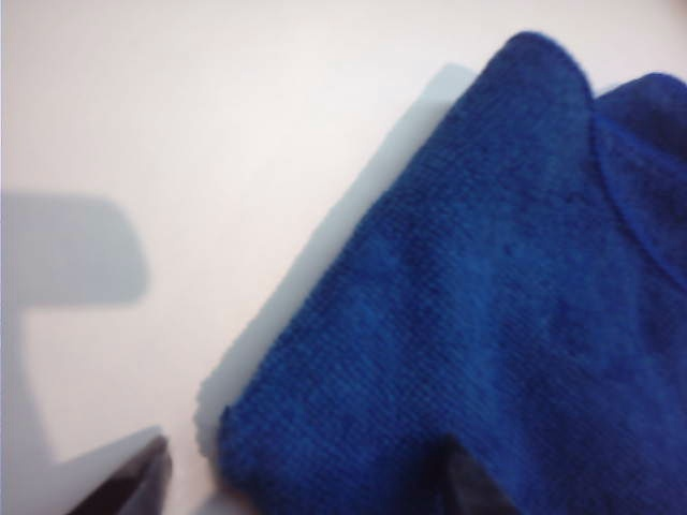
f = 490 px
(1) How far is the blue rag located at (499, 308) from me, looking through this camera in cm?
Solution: 11.5 centimeters.
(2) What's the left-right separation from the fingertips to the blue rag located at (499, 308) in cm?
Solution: Right by 4.4 centimeters.
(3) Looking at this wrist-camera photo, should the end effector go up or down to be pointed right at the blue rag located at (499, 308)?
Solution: Up.
